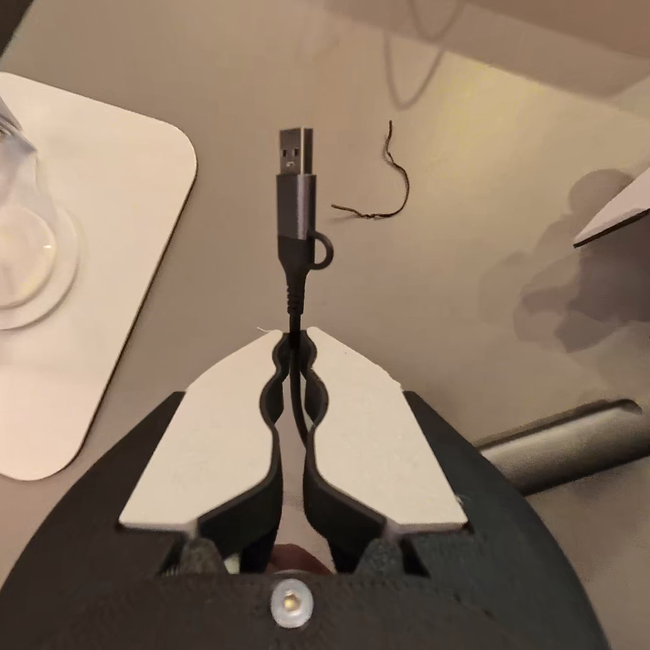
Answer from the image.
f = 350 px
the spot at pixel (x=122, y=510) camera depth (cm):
6
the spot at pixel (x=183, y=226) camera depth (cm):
21
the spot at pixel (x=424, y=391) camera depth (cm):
20
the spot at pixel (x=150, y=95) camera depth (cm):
23
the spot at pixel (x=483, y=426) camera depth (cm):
19
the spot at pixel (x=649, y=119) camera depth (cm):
24
